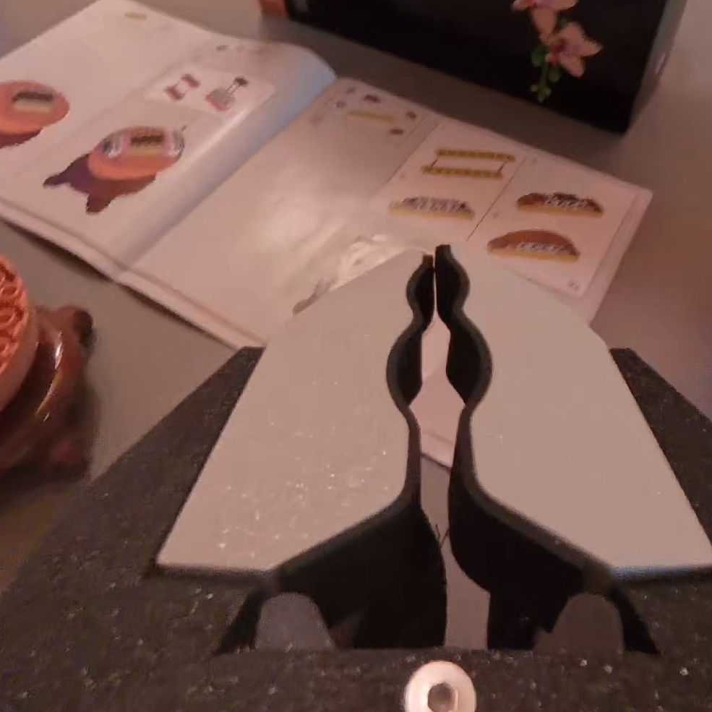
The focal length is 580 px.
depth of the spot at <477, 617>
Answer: 19.3 cm
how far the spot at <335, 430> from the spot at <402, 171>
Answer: 24.2 cm
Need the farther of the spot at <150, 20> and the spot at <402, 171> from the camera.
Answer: The spot at <150, 20>
